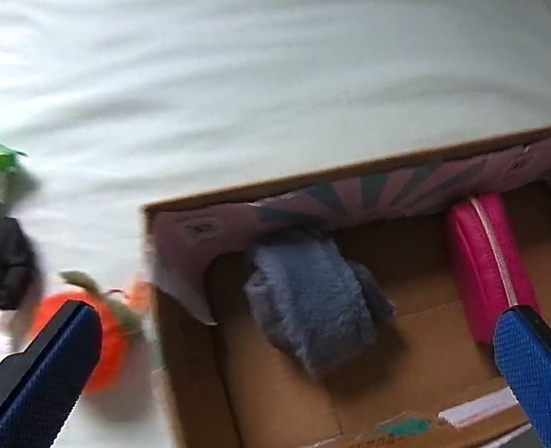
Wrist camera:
Please determine whether pixel (33, 322) is closer to the camera than pixel (160, 24). Answer yes or no.
Answer:
yes
Tell me if pixel (477, 238) is farther away than pixel (112, 233). Answer yes or no.
Answer:
no
Is it the case that pixel (215, 440) lies farther from the camera than pixel (176, 190)? Answer yes or no.
Answer:
no
Range to pixel (91, 42)?
Answer:
43.5 cm
Checking: how far is pixel (33, 322) from pixel (91, 42)?
Answer:
28.2 cm
Next, the distance between pixel (215, 440) and pixel (176, 190).
Answer:
20.1 cm
How far is it from pixel (112, 233) over to pixel (160, 24)?
Answer:
21.9 cm
